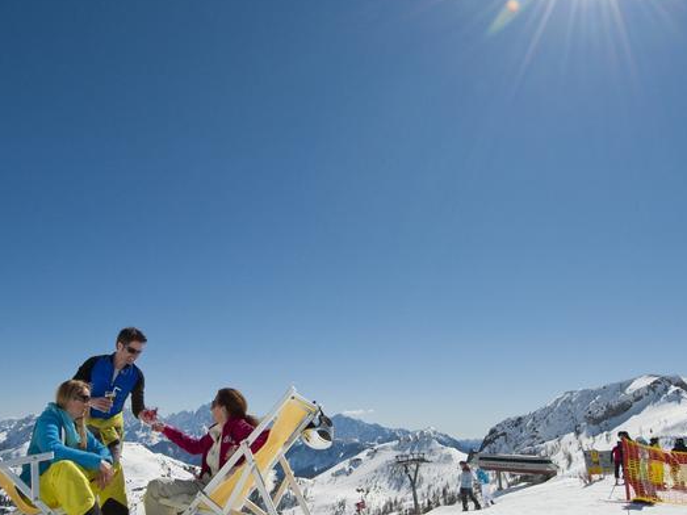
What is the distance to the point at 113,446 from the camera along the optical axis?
7.32 m

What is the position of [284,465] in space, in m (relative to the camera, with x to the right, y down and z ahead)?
(-0.94, 3.16, 7.90)

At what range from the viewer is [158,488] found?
665 cm

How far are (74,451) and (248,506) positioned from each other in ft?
9.76

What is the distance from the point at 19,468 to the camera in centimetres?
582

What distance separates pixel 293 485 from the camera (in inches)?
330

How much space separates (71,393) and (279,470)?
5.65m

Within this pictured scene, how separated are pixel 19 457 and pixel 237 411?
2.75 meters

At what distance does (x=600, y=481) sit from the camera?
2635 centimetres

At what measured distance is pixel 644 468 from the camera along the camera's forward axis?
20.0 metres

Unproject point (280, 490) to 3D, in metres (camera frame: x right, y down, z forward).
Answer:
(-1.04, 3.68, 8.20)

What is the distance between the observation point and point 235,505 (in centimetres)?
674

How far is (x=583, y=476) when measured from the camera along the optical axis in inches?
1171

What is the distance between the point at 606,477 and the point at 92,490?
94.1ft

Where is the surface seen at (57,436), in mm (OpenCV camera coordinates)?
(-3438, 2209, 6028)

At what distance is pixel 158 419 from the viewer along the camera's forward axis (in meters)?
8.07

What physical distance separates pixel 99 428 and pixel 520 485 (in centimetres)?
3383

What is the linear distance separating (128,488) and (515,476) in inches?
1882
